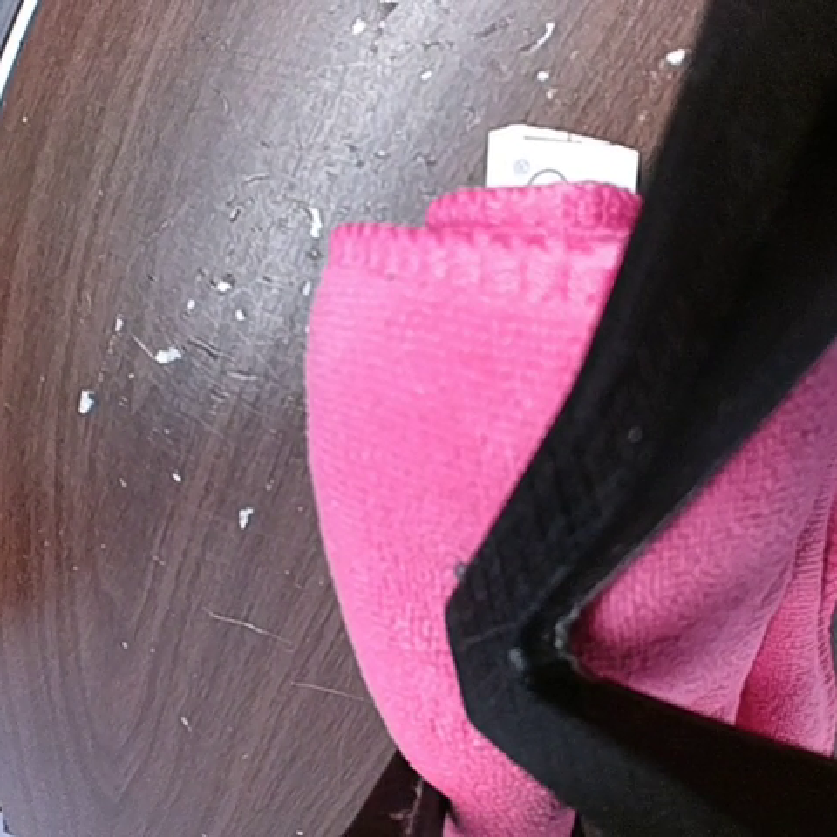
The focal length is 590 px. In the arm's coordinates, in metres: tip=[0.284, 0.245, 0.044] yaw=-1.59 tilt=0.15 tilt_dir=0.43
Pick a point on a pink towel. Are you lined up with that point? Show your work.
Pink towel: pixel (450, 330)
Spot straight below the gripper: (519, 617)
Error right in the image ≈ -0.003 m
Error up in the image ≈ 0.070 m
Image right, in the arm's axes = (cos(yaw), sin(yaw)) = (cos(-1.59), sin(-1.59)) = (-0.019, -1.000)
Image up, in the arm's axes = (-sin(yaw), cos(yaw)) = (1.000, -0.019)
Move = error right * image right + error up * image up = -0.003 * (-0.019, -1.000) + 0.070 * (1.000, -0.019) = (0.070, 0.002) m
Goal = tip + move = (0.284, 0.245) + (0.070, 0.002) = (0.354, 0.247) m
Length of the move = sqrt(0.070^2 + 0.002^2) = 0.070 m
Lined up (within 0.02 m)? 0.070 >= 0.02, so no
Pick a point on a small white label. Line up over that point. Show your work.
Small white label: pixel (529, 156)
Spot straight below the gripper: (519, 617)
Error right in the image ≈ 0.004 m
Error up in the image ≈ 0.095 m
Image right, in the arm's axes = (cos(yaw), sin(yaw)) = (cos(-1.59), sin(-1.59)) = (-0.019, -1.000)
Image up, in the arm's axes = (-sin(yaw), cos(yaw)) = (1.000, -0.019)
Move = error right * image right + error up * image up = 0.004 * (-0.019, -1.000) + 0.095 * (1.000, -0.019) = (0.095, -0.006) m
Goal = tip + move = (0.284, 0.245) + (0.095, -0.006) = (0.379, 0.239) m
Length of the move = sqrt(0.095^2 + (-0.006)^2) = 0.095 m
Lined up to begin with (within 0.02 m)? 0.095 >= 0.02, so no
